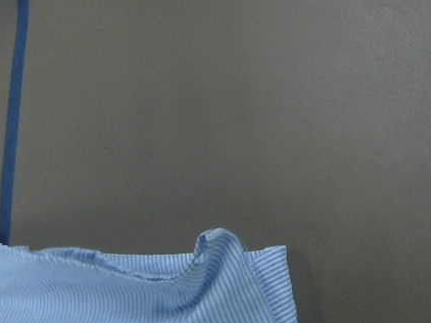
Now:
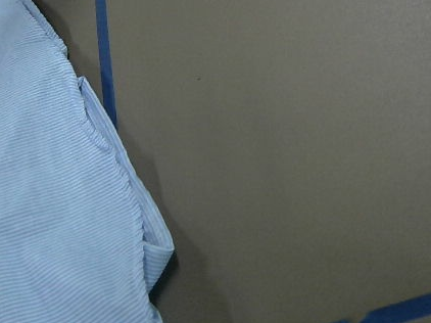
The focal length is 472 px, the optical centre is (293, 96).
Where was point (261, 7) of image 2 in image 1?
[181, 79]
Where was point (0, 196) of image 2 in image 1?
out of view
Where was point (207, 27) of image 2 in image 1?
[123, 91]
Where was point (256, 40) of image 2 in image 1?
[169, 115]
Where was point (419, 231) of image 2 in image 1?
out of view
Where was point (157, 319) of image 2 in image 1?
out of view
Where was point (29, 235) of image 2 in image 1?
out of view
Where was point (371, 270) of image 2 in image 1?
out of view
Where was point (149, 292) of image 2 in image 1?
out of view
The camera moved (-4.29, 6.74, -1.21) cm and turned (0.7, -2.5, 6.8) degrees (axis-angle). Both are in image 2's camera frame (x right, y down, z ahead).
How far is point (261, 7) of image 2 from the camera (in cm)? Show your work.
In image 1: (181, 79)
Lens distortion: small
Corrected for the turn = (181, 79) rotated by (-0.7, 2.5, -6.8) degrees = (202, 97)
Disparity in y = 97 - 7 = 90 px
Pixels from centre = 97 - 96 = 1 px
Depth = (focal length * move down - pixels from centre * move ahead) / disparity = (472 * 6.74 - 1 * (-1.21)) / 90 = (3181.28 - (-1.21)) / 90 = 3182.49 / 90 = 35.4 cm
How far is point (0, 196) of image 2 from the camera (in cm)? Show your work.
In image 1: out of view, so can't triangulate
Depth by eye: about 35.1 cm
